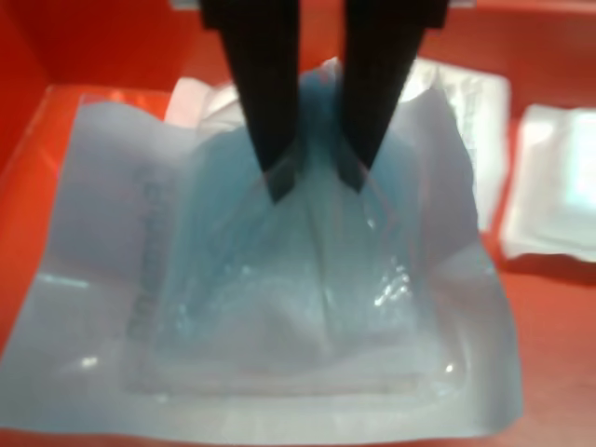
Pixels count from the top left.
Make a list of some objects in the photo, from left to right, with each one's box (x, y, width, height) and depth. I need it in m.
- red plastic bin: [0, 0, 596, 447]; 0.273 m
- white packet: [165, 58, 345, 173]; 0.231 m
- white packet: [501, 105, 95, 157]; 0.217 m

